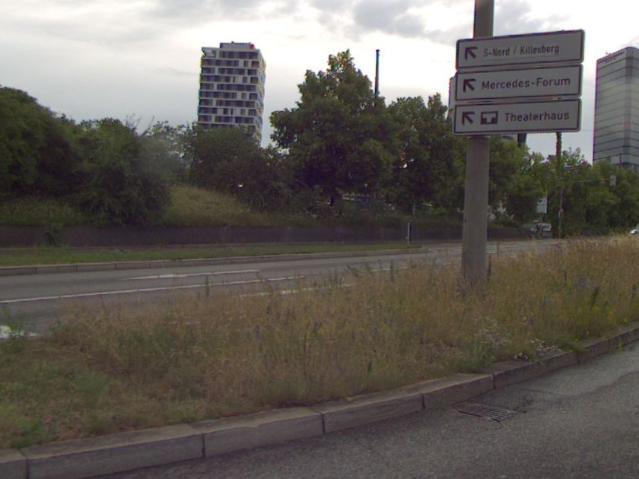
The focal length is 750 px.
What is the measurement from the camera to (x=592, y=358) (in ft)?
28.4

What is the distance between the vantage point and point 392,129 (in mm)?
49019

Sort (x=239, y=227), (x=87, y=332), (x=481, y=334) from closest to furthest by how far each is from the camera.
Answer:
(x=87, y=332), (x=481, y=334), (x=239, y=227)

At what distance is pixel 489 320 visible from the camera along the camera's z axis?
28.3 ft

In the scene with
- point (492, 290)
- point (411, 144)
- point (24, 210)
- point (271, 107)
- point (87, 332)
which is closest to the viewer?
point (87, 332)

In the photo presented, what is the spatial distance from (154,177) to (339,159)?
16.2 m

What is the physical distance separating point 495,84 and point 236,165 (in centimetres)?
3051

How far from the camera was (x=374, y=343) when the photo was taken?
7745 millimetres

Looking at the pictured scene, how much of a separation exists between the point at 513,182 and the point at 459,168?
34.5 feet

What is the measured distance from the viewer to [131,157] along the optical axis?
106 ft

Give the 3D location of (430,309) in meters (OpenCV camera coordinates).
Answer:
(1.49, 0.90, 10.32)

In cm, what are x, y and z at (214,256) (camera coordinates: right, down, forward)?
(-302, 46, 2134)

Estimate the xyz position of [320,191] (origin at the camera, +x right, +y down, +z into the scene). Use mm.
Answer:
(24, -2700, 44249)

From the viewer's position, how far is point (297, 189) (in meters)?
45.0

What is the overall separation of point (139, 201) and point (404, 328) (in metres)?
25.0

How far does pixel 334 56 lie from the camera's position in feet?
158

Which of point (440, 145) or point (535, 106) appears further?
point (440, 145)

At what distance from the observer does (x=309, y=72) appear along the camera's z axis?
152 feet

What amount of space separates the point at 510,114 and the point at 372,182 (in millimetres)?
35914

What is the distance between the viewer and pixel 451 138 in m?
55.1

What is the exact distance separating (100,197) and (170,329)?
24857 mm

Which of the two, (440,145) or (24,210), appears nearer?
(24,210)

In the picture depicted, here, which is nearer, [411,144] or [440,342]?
[440,342]
